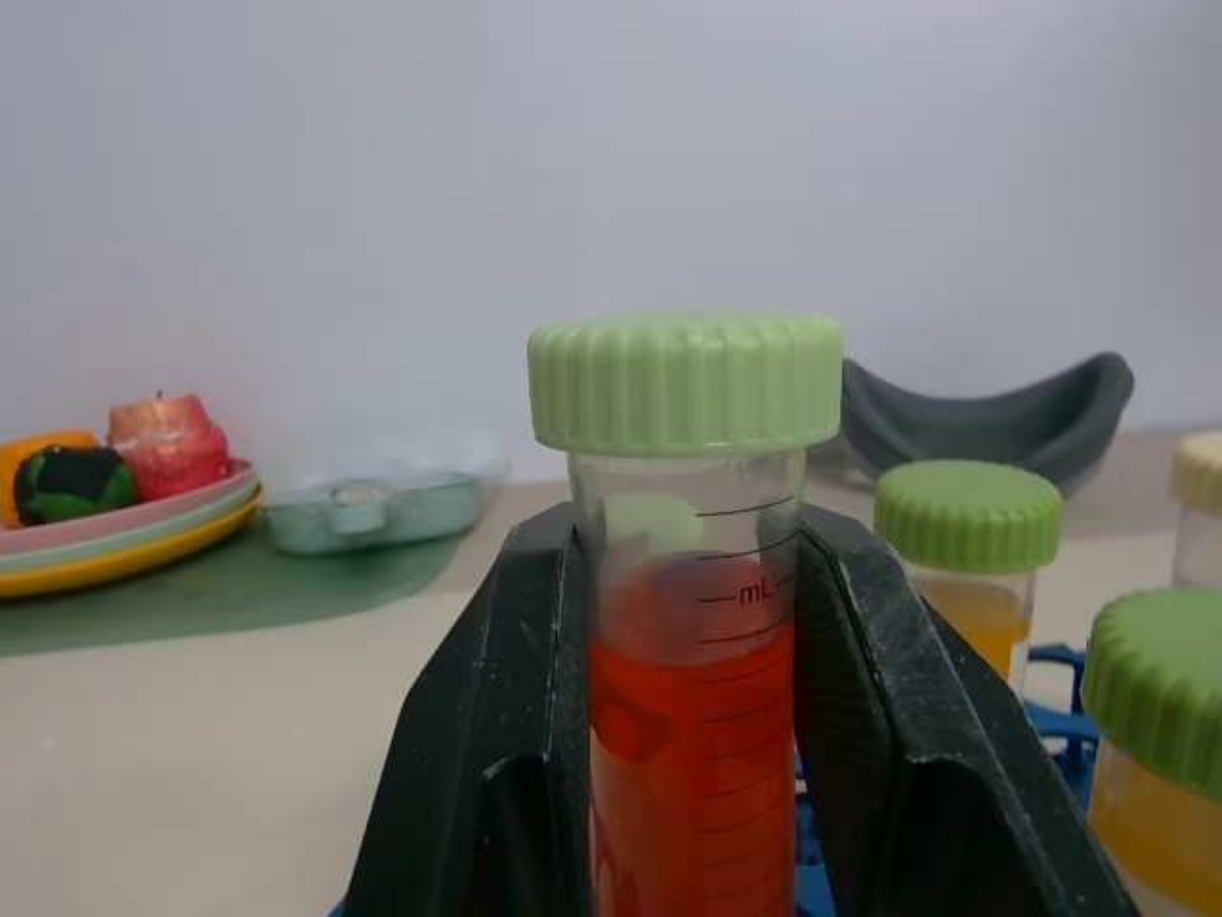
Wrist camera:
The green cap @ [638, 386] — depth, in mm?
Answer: 70 millimetres
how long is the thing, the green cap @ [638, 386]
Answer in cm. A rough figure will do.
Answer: 3 centimetres
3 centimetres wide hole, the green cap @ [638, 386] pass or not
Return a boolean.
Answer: true
